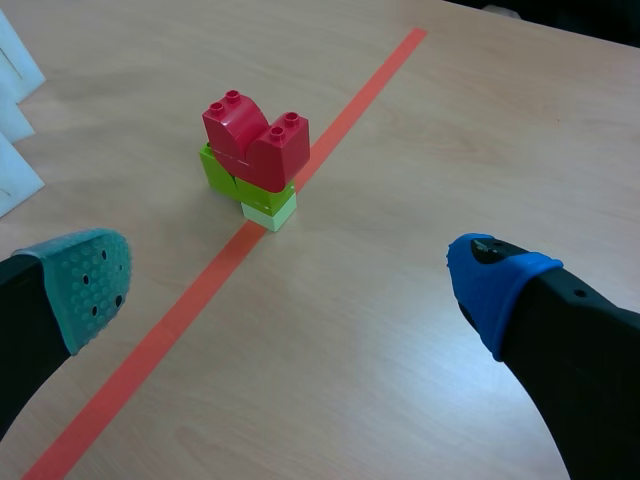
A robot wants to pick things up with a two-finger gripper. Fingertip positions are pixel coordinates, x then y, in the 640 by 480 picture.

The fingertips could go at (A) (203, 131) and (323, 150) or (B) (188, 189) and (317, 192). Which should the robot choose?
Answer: A

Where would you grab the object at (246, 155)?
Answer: [[203, 133], [317, 160]]

